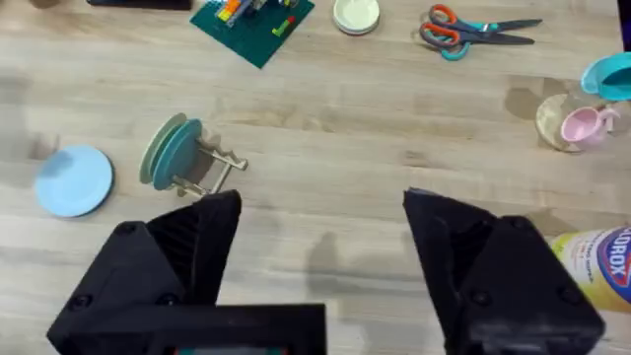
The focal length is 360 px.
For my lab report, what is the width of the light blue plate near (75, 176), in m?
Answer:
0.116 m.
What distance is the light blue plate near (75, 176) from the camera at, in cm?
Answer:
56.7 cm.
